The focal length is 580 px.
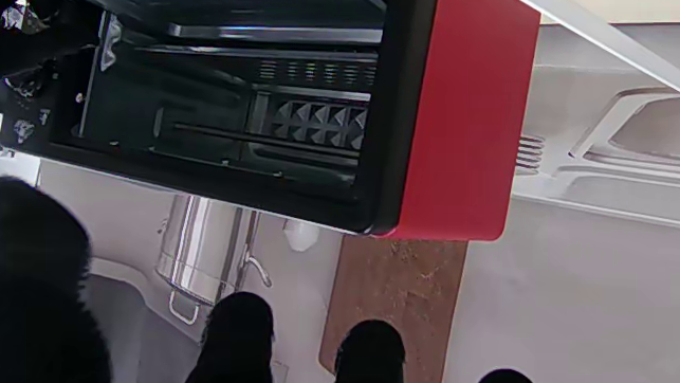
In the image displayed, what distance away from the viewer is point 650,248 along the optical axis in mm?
472

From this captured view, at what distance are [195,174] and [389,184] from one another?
0.116 metres

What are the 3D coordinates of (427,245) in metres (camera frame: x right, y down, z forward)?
(0.090, 0.055, 0.589)

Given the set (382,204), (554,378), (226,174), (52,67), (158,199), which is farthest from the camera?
(158,199)

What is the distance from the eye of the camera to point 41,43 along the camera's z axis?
0.380 m

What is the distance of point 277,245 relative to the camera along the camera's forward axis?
707 millimetres

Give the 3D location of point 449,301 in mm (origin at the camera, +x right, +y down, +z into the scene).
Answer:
(109, 107, 572)

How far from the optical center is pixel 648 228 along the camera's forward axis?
476 millimetres

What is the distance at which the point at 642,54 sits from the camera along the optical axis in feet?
0.801

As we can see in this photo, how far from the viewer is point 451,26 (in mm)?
269

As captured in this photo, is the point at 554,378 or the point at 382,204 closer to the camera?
the point at 382,204

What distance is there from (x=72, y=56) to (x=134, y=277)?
58.7cm

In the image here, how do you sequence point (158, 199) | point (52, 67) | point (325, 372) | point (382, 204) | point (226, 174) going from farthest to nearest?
1. point (158, 199)
2. point (325, 372)
3. point (52, 67)
4. point (226, 174)
5. point (382, 204)

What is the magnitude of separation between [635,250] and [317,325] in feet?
1.116

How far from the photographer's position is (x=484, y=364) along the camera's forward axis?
21.60 inches

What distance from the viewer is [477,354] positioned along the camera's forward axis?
1.823ft

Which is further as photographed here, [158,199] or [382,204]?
[158,199]

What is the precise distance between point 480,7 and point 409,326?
1.216 feet

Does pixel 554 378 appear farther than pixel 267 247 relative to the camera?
No

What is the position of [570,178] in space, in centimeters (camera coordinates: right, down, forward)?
(20.2, -1.2, 49.5)

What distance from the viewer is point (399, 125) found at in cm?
24.8

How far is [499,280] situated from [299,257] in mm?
238

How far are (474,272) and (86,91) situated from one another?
37.8cm
